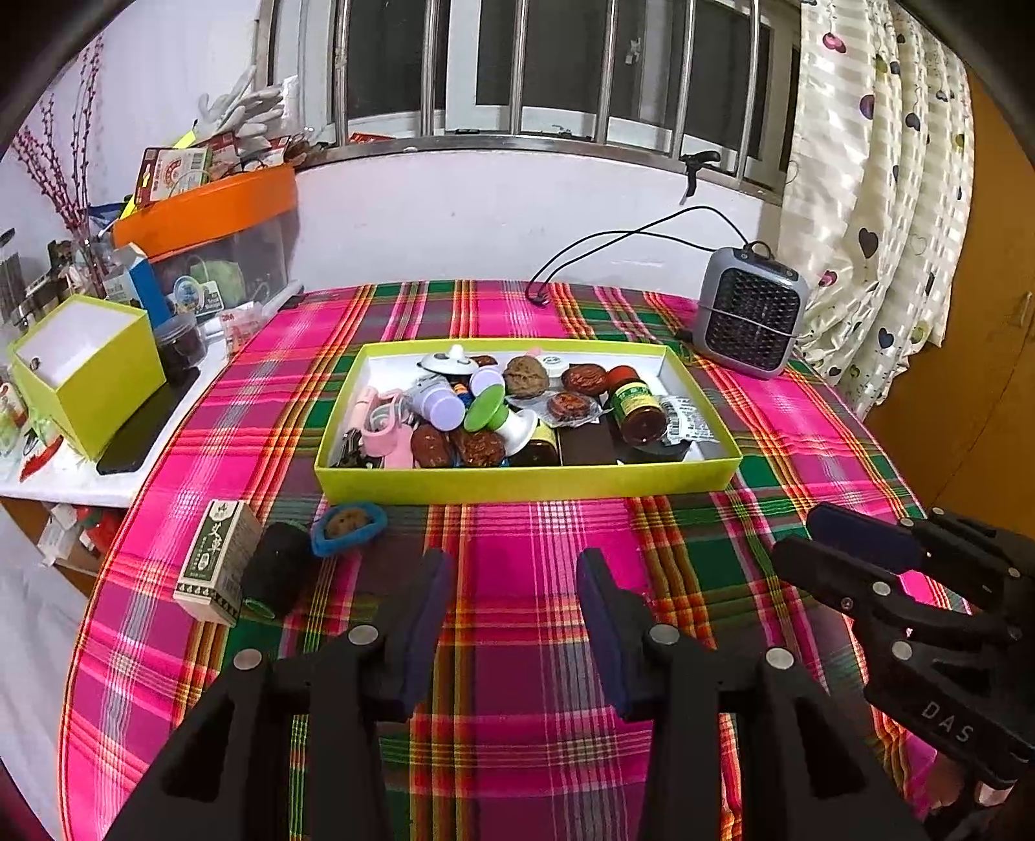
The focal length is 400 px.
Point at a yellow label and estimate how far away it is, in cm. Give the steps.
Position in the image: (634, 395)
Edges: (613, 409), (651, 393)
Apparent size = sqrt((651 - 613)^2 + (409 - 393)^2) = 41 px
Real size ≈ 2.8 cm
Distance from the camera = focal length * real size / apparent size = 400 * 2.8 / 41 = 27.3 cm
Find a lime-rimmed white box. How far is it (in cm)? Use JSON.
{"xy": [386, 366], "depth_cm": 33.2}
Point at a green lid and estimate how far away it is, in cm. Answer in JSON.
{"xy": [486, 404], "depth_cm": 22.8}
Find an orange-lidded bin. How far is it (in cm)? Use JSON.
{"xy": [213, 240], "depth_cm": 34.4}
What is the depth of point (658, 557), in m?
0.222
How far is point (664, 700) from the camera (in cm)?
6.1
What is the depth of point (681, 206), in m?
0.558
